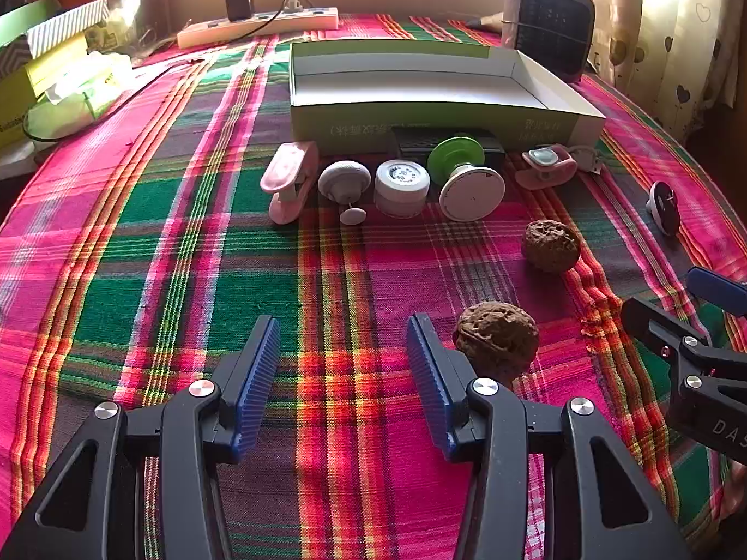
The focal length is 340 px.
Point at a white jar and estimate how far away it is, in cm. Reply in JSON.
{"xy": [401, 181], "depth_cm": 15.8}
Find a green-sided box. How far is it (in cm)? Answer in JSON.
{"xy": [353, 90], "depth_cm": 26.5}
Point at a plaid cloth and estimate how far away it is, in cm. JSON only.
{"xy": [134, 264], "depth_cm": 14.9}
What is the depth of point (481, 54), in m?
0.289
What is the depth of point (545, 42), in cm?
29.5
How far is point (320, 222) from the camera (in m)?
0.166
